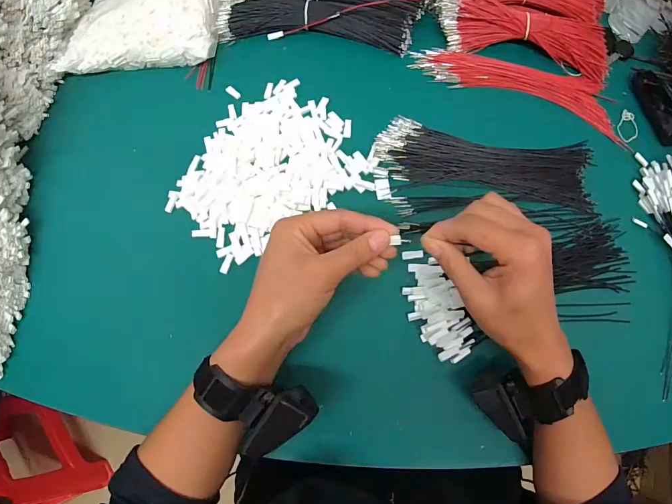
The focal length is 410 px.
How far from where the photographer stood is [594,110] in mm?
408

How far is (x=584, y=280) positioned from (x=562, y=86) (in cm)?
23.2

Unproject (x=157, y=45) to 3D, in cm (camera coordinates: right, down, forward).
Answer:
(-20.5, -24.3, 40.6)

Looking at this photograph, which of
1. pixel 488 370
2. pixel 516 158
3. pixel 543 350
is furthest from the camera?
pixel 516 158

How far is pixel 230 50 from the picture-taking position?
0.44m

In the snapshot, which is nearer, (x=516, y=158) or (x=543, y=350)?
(x=543, y=350)

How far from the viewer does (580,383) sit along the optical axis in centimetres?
26.8

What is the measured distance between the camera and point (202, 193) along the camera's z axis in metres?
0.39

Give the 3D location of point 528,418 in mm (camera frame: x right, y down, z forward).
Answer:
(161, 137, 296)

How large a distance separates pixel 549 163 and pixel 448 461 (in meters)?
0.31

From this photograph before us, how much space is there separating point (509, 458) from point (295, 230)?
0.943 ft

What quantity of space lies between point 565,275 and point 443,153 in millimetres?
174

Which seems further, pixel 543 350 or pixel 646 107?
pixel 646 107

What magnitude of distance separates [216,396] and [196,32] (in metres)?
0.39

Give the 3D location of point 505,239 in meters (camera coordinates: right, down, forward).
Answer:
(0.109, -0.008, 0.250)

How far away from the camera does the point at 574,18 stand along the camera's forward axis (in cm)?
40.0

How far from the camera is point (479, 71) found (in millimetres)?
412

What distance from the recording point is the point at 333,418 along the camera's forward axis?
1.113ft

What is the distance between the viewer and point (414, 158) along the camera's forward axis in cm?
38.7

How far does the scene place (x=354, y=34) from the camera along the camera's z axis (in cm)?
42.7

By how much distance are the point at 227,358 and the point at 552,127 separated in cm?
40.3

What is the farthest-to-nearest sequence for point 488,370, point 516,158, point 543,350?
point 516,158 → point 488,370 → point 543,350

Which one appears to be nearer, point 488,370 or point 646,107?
point 488,370
